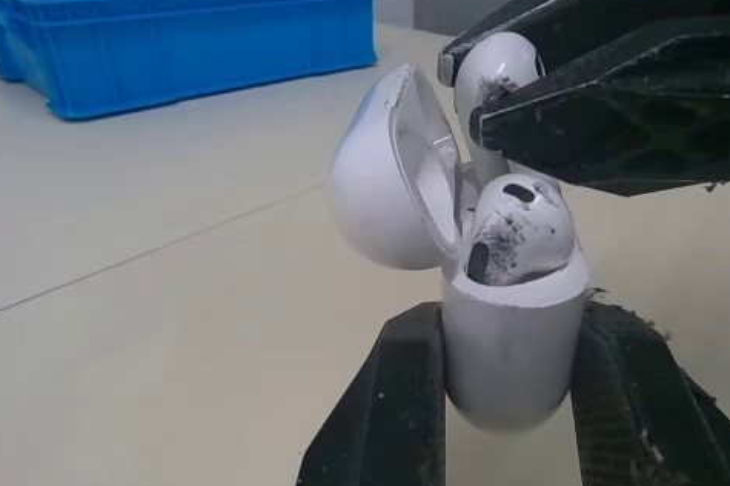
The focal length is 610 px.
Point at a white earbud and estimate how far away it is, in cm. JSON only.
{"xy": [524, 237], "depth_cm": 7.6}
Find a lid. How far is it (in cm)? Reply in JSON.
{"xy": [398, 165], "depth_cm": 7.9}
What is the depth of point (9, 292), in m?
0.249
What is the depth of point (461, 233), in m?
0.084
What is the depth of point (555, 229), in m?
0.077
